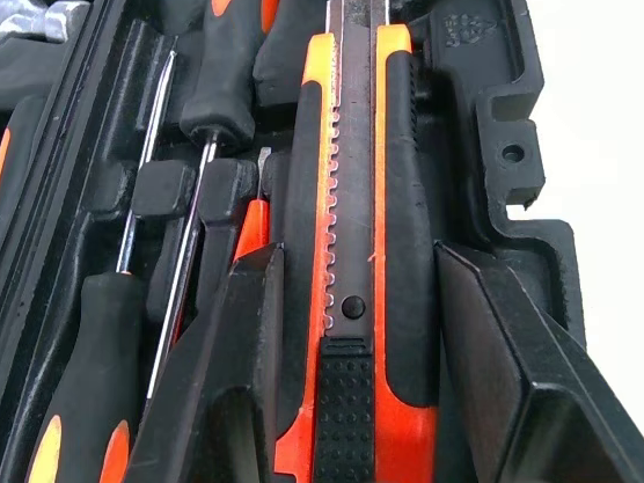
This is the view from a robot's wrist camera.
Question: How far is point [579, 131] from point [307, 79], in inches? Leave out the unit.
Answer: 3.3

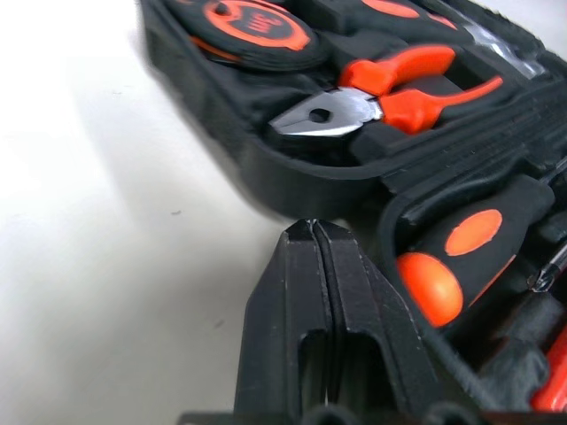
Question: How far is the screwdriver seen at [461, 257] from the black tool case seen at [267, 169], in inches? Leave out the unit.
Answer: 2.4

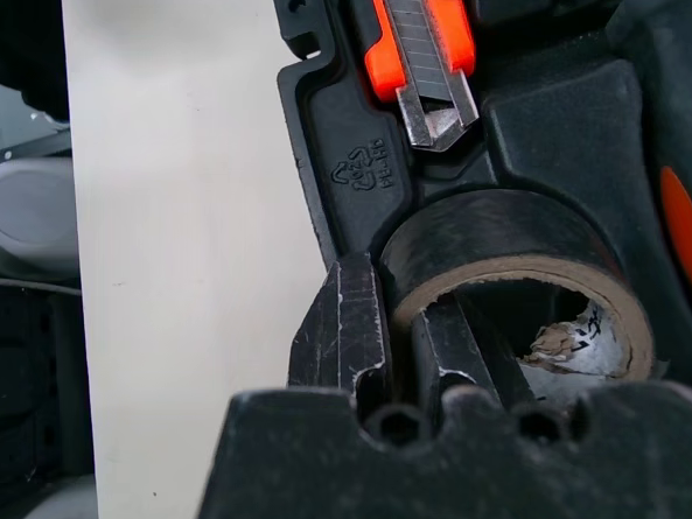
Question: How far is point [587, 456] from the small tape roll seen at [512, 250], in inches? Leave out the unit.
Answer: 1.4

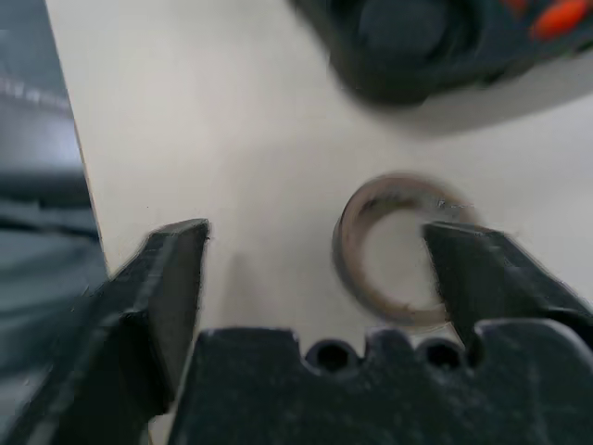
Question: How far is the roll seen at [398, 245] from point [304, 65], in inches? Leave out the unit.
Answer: 3.3

